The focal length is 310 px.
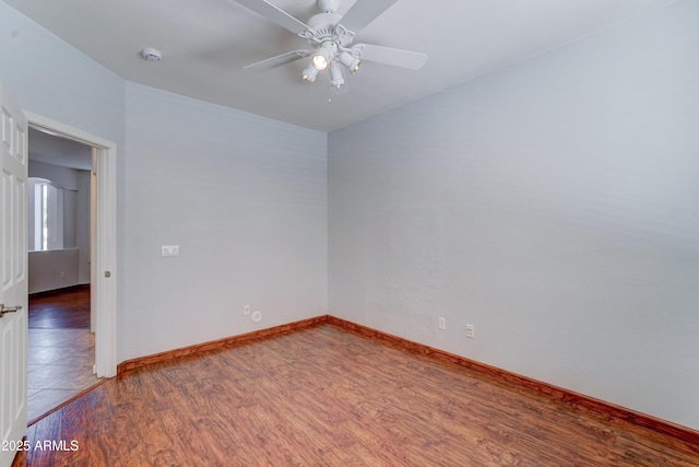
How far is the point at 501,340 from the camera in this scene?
275 centimetres

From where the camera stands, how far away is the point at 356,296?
4.11 meters

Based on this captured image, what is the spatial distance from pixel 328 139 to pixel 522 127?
264 cm

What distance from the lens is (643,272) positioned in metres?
2.08

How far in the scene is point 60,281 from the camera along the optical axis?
21.1 ft

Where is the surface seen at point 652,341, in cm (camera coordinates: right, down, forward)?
(202, 72, 205)

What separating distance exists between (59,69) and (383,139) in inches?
116

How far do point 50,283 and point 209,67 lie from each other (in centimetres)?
652

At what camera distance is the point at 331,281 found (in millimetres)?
4465

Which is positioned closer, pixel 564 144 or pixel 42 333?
pixel 564 144

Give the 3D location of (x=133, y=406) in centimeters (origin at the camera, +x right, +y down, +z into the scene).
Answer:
(-163, 131, 232)

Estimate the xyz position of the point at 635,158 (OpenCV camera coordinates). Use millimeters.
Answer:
(1955, -516, 2102)

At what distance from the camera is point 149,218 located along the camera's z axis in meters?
3.05

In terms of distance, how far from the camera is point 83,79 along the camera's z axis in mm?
2461

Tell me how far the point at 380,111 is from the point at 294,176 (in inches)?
55.6

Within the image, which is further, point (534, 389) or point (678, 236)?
point (534, 389)

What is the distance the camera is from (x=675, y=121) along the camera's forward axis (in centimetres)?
197

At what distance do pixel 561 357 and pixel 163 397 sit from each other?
318cm

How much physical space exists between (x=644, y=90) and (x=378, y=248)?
2654 mm

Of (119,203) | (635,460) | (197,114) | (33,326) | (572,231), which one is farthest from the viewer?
(33,326)

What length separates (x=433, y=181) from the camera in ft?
10.7

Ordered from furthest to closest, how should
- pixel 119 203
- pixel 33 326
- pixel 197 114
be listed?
1. pixel 33 326
2. pixel 197 114
3. pixel 119 203

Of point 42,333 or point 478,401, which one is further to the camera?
point 42,333
